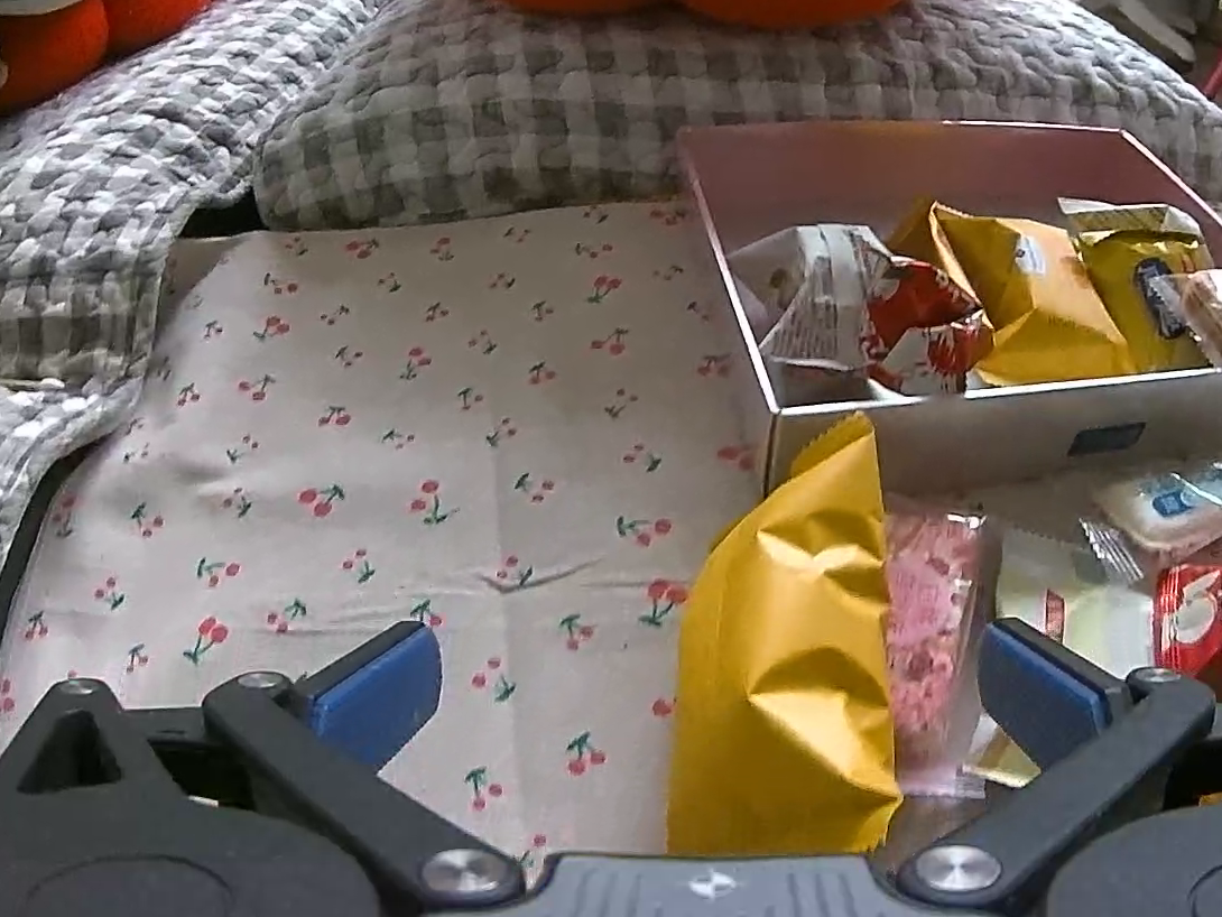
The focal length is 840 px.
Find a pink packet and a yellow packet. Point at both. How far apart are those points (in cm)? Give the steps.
Pink packet: pixel (927, 633), depth ~ 21.7 cm
Yellow packet: pixel (781, 658), depth ~ 17.8 cm
Offset across the image ~ 4.4 cm
Depth offset = 21.7 - 17.8 = 3.9 cm
Total distance = sqrt(offset across the image**2 + depth offset**2) = sqrt(4.4**2 + 3.9**2) = 5.9 cm
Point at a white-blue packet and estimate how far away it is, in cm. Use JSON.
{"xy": [1210, 494], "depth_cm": 25.2}
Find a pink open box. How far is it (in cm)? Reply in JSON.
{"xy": [1052, 443], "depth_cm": 27.2}
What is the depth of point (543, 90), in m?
0.384
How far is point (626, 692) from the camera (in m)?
0.232
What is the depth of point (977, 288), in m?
0.322
